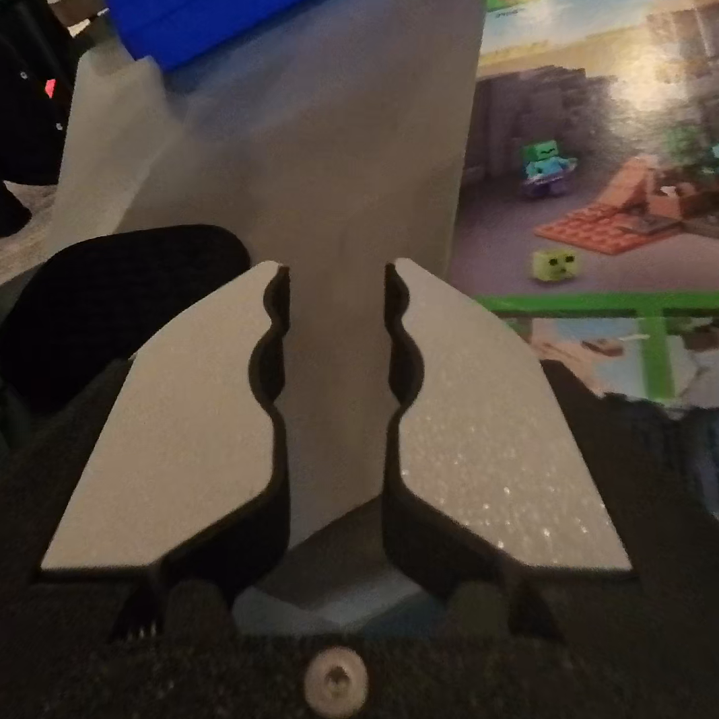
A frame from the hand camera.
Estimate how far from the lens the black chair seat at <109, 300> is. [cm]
34.1 cm.
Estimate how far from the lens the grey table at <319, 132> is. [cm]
39.6 cm.
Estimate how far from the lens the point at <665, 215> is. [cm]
15.7 cm.
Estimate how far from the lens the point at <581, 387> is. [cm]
9.1 cm.
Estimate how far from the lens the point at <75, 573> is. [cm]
6.4 cm.
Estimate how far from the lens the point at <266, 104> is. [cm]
44.6 cm.
